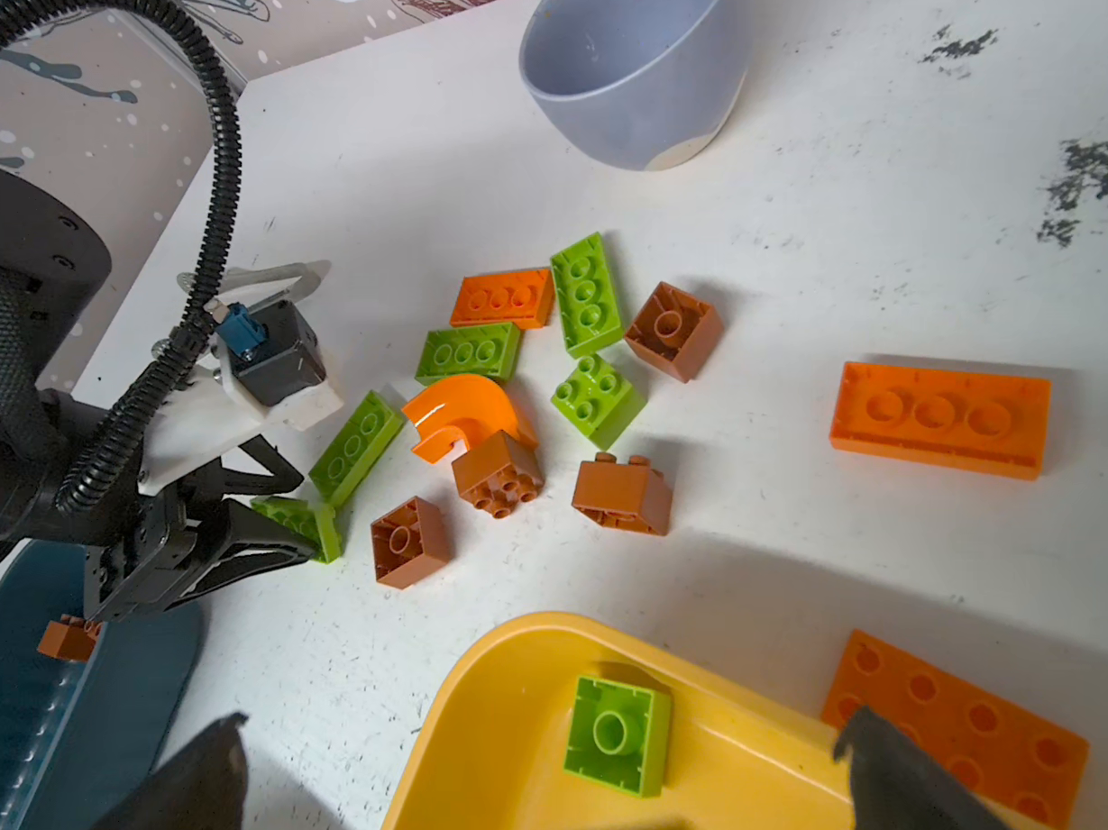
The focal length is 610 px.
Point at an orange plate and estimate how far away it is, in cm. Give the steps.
Pixel: (921, 415)
Opposite edges: (934, 464), (946, 371)
Apparent size = √((946 - 934)² + (464 - 371)²) = 94 px
Real size ≈ 3.3 cm
Distance from the camera = focal length · real size / apparent size = 610 · 3.3 / 94 = 21.4 cm
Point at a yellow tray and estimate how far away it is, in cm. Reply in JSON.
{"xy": [753, 802], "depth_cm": 20.5}
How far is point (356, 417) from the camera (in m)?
0.381
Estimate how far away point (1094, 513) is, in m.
0.194
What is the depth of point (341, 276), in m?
0.476
